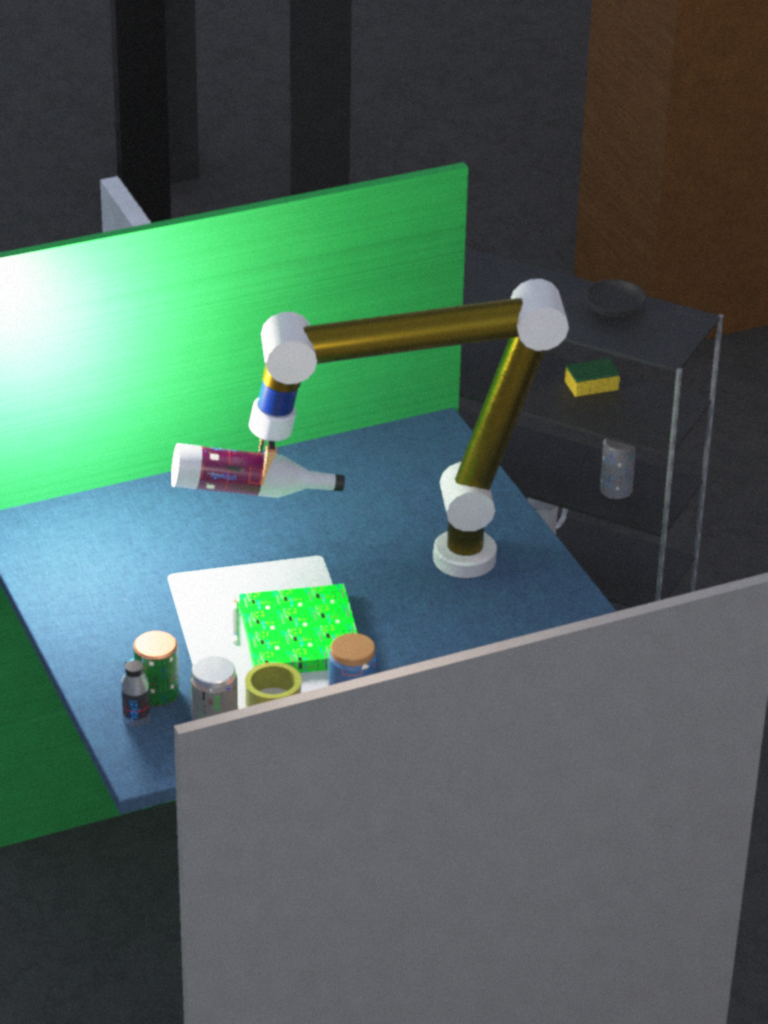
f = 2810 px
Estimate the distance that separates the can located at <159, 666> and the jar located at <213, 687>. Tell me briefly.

About 0.14 m, straight-line.

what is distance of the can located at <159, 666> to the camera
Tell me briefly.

The can located at <159, 666> sits about 4.70 m away.

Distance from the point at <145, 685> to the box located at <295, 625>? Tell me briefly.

Just about 0.34 m.

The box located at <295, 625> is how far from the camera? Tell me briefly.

Maybe 4.90 m.

